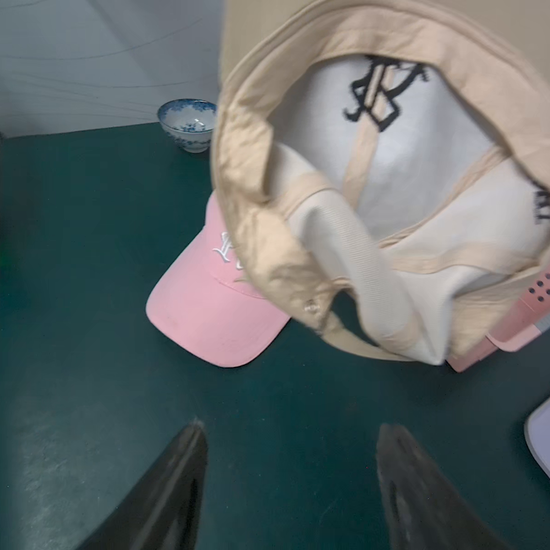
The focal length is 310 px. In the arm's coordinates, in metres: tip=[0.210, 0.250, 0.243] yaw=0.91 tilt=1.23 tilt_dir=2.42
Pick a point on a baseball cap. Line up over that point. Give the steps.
Baseball cap: at (397, 167)
Going straight down, the gripper lands at: (238, 533)
Error right in the picture ~ 0.072 m
Error up in the picture ~ 0.161 m
Picture right, in the arm's axes = (cos(yaw), sin(yaw)) = (cos(0.91), sin(0.91)) = (0.614, 0.790)
Picture up, in the arm's axes = (-sin(yaw), cos(yaw)) = (-0.790, 0.614)
Move = error right * picture right + error up * picture up = 0.072 * (0.614, 0.790) + 0.161 * (-0.790, 0.614) = (-0.083, 0.156) m
New position = tip + move = (0.210, 0.250) + (-0.083, 0.156) = (0.127, 0.406) m
Length of the move = sqrt((-0.083)**2 + 0.156**2) = 0.177 m
Lined up before the move (within 0.02 m)? 0.177 >= 0.02, so no
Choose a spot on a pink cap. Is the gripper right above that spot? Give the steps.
Pink cap: at (211, 295)
Going straight down, the gripper lands at: (238, 533)
Error right in the picture ~ -0.057 m
Error up in the picture ~ 0.204 m
Picture right, in the arm's axes = (cos(yaw), sin(yaw)) = (cos(0.91), sin(0.91)) = (0.614, 0.790)
Picture up, in the arm's axes = (-sin(yaw), cos(yaw)) = (-0.790, 0.614)
Move = error right * picture right + error up * picture up = -0.057 * (0.614, 0.790) + 0.204 * (-0.790, 0.614) = (-0.196, 0.080) m
New position = tip + move = (0.210, 0.250) + (-0.196, 0.080) = (0.014, 0.330) m
Length of the move = sqrt((-0.196)**2 + 0.080**2) = 0.212 m
Lined up (within 0.02 m)? 0.212 >= 0.02, so no
